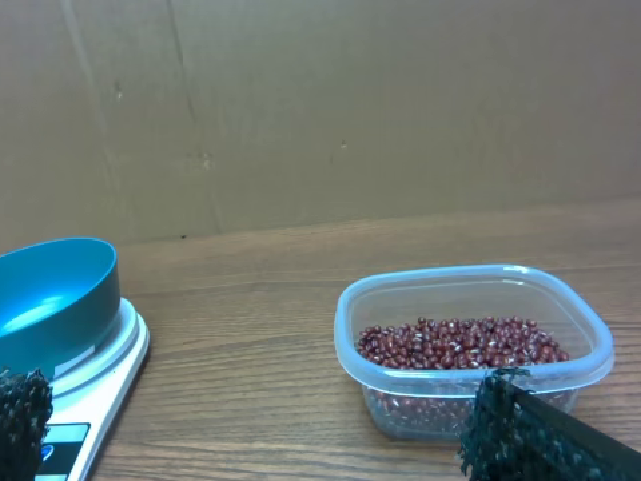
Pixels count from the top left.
**Question:** Does the blue bowl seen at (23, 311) lie left or right of the jaws?
**Answer:** Left

**Question:** Figure out the distance from the fingertips to the white scale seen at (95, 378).
**Answer:** 31 centimeters

**Question:** How far must you still advance to be level with the blue bowl?
**Answer:** 29 centimeters

